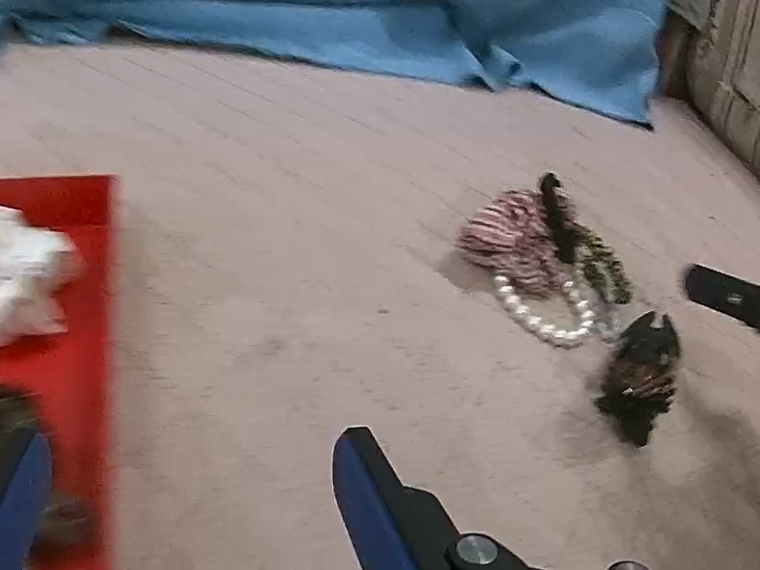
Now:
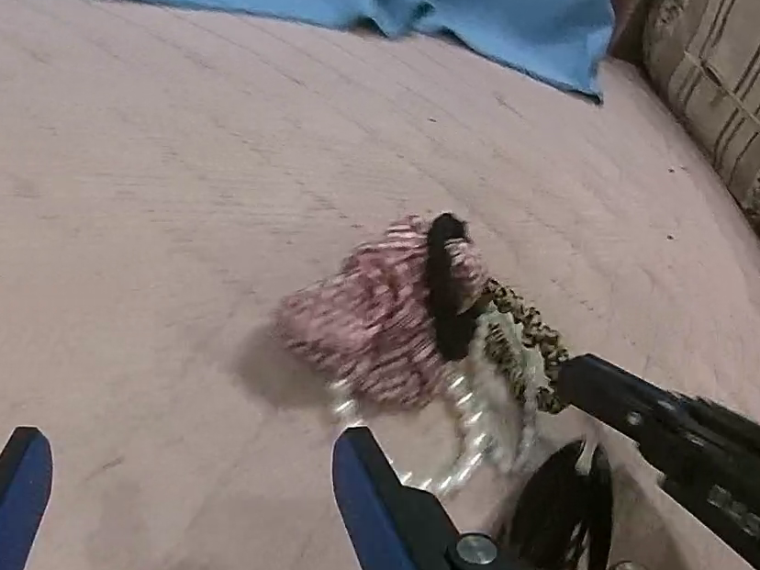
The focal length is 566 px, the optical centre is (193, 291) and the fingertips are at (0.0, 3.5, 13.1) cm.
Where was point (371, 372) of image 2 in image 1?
[518, 265]
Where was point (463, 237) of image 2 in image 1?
[561, 188]
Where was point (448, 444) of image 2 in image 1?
[570, 318]
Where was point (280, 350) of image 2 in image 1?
[462, 262]
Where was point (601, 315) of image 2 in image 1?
[670, 271]
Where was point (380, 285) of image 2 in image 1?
[518, 208]
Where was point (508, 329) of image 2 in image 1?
[596, 260]
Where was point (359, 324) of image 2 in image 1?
[510, 229]
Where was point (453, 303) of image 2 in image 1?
[562, 223]
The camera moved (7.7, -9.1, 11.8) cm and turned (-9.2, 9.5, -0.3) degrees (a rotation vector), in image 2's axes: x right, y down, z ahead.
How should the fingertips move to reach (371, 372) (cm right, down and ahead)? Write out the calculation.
Match in image 1: (518, 265)
Lens distortion: noticeable, but triangulation still works here
With the camera's turn undone = (518, 265) rotated by (9.2, -9.5, 0.3) degrees = (408, 179)
Parallax in y = 179 − 372 = -193 px
Pixels from centre = 179 − 291 = -112 px
Depth = (focal length × move down − pixels from centre × move ahead) / parallax = (566 × (-9.1) − (-112) × 11.8) / (-193) = (-5150.6 − (-1321.6)) / (-193) = -3829 / (-193) = 19.8 cm
Right of the camera ≈ 6.5 cm
Down from the camera ≈ 3.0 cm
Offset = (right, down, depth) − fingertips = (6.5, 3.0, 19.8) − (0.0, 3.5, 13.1) = (6.5, -0.5, 6.7) cm
Between the fingers? no
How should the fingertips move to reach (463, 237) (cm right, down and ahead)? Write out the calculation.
Match in image 1: (561, 188)
Lens distortion: too large to triangulate
Depth ≈ 19.0 cm
Right of the camera ≈ 9.9 cm
Down from the camera ≈ -2.0 cm
Offset = (right, down, depth) − fingertips = (9.9, -2.0, 19.0) − (0.0, 3.5, 13.1) = (9.9, -5.5, 5.9) cm
Between the fingers? no
